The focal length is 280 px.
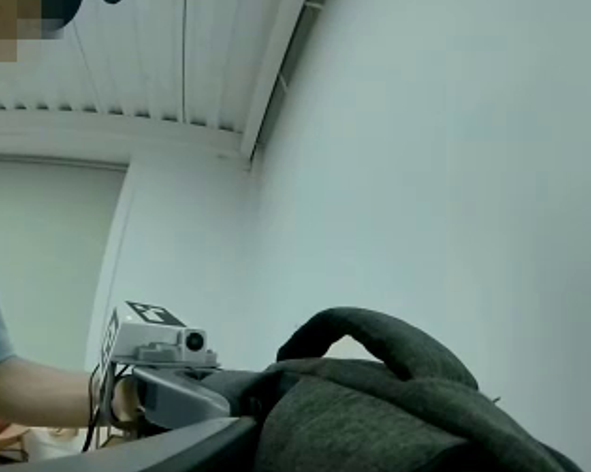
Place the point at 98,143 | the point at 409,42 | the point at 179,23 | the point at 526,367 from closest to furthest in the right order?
the point at 526,367 < the point at 409,42 < the point at 179,23 < the point at 98,143

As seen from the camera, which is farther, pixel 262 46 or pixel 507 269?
pixel 262 46

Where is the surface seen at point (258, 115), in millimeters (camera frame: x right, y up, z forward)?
(-251, 870, 2008)

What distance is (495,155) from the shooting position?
34.5cm

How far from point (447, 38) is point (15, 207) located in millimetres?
3017

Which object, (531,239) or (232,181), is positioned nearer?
(531,239)

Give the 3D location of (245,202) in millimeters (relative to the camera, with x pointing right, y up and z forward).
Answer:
(-408, 285, 2347)

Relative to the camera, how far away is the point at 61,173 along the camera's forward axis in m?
2.080

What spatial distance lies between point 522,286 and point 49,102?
315.7 centimetres

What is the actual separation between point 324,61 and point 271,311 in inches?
43.88

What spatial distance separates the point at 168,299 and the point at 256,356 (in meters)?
0.884

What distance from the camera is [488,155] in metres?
0.358

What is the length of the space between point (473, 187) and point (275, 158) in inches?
60.71

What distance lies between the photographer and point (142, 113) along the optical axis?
2215mm

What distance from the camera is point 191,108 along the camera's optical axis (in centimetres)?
219.8

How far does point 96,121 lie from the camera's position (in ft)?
6.890

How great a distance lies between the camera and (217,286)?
6.633 ft

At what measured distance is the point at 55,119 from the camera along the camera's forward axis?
199.0 cm

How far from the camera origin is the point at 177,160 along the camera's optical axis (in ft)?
7.536

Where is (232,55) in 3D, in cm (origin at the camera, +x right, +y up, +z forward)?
(-39.4, 122.0, 176.6)

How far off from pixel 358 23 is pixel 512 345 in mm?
1010

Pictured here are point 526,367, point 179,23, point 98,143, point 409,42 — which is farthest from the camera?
point 98,143

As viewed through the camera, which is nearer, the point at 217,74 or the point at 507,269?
the point at 507,269
